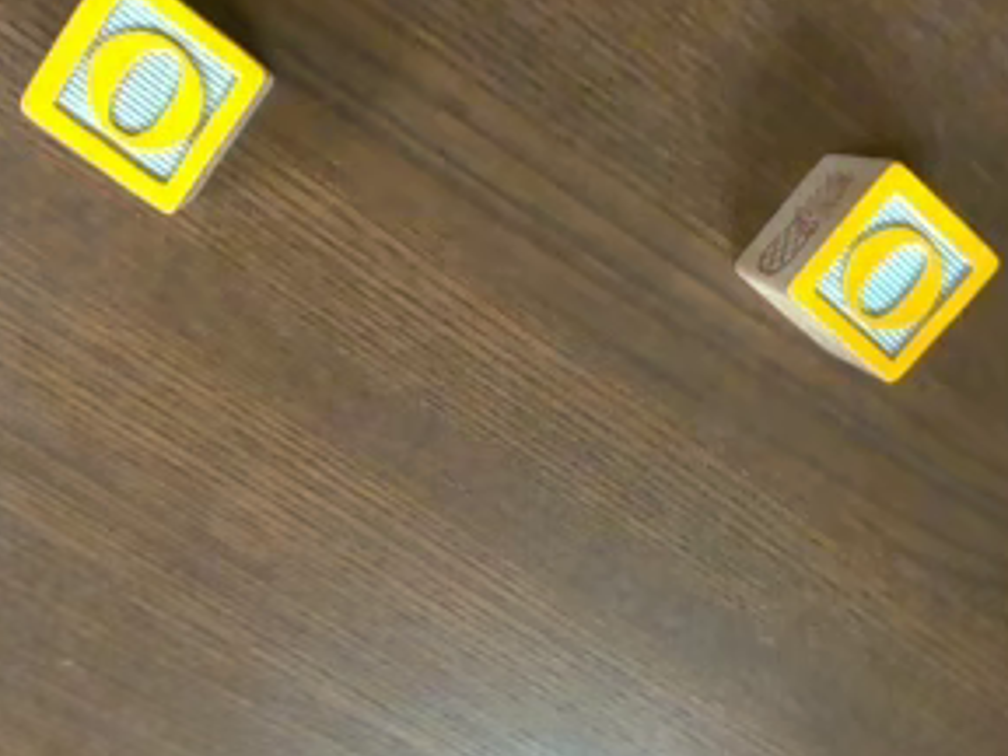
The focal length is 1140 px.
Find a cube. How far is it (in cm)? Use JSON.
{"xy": [869, 264], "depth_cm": 21.2}
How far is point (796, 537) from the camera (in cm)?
26.2
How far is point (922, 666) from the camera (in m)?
0.276
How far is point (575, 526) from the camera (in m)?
0.257
